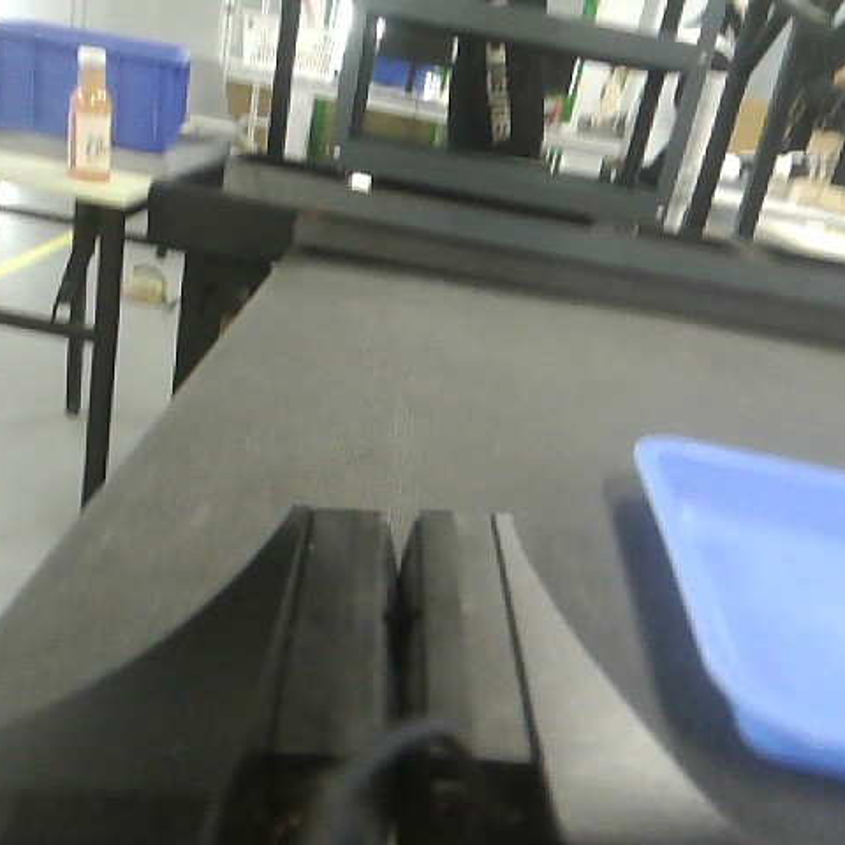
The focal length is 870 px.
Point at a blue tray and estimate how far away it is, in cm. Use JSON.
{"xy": [821, 576], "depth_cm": 45.4}
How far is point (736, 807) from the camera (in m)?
0.305
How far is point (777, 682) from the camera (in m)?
0.370
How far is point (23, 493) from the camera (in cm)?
207.5
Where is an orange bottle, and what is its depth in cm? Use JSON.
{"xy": [90, 104], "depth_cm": 121.2}
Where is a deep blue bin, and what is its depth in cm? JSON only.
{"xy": [23, 60], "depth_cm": 129.6}
